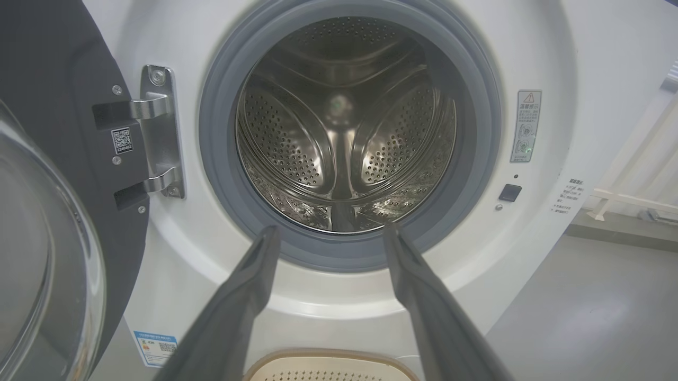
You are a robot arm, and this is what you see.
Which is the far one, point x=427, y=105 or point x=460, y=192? Point x=427, y=105.
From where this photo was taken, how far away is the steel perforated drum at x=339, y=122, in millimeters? 616 millimetres.
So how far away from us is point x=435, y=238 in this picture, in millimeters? 351 millimetres.
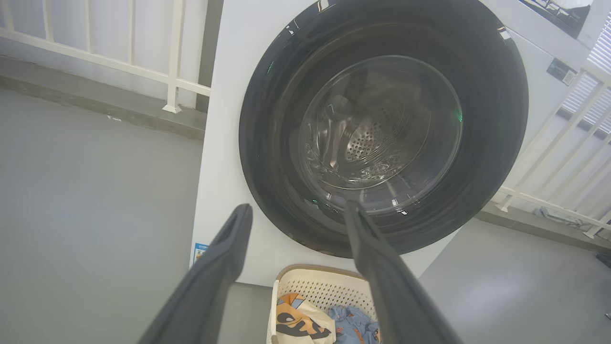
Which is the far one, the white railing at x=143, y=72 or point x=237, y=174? The white railing at x=143, y=72.
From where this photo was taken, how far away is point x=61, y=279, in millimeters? 480 millimetres.
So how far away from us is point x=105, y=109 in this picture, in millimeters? 1110 millimetres.
